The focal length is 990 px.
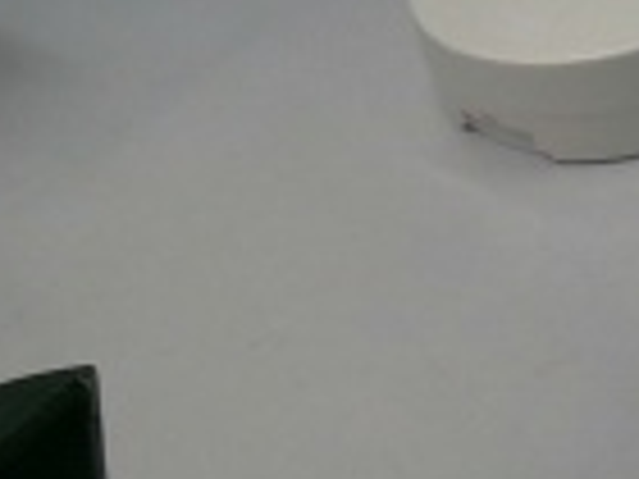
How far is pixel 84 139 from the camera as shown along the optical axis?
1.078 ft

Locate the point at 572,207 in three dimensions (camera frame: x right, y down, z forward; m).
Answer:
(0.059, -0.007, 0.226)

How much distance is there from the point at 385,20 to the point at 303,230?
90mm

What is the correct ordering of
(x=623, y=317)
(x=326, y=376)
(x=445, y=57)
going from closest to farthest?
(x=623, y=317), (x=326, y=376), (x=445, y=57)

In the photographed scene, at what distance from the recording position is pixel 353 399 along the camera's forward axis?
21.1cm

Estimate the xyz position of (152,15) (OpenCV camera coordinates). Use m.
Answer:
(-0.057, -0.078, 0.371)

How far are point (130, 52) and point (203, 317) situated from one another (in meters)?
0.142

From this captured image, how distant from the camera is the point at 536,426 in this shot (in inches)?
7.40

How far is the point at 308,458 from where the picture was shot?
0.672 feet

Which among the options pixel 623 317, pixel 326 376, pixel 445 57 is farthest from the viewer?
pixel 445 57

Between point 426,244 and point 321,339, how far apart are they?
1.34 inches

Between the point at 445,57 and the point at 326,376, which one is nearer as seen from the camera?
the point at 326,376

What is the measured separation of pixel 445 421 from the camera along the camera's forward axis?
19.7 centimetres

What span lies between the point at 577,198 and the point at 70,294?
136 mm

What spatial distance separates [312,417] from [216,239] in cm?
7.2

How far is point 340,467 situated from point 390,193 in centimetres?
8.0

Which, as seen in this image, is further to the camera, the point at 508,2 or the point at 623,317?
the point at 508,2

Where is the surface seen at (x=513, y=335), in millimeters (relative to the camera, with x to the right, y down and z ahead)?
(41, 20, 206)

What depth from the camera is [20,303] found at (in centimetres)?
28.0

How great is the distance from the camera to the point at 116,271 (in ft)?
0.901

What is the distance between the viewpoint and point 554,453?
18.2cm

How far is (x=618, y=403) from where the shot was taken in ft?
0.604
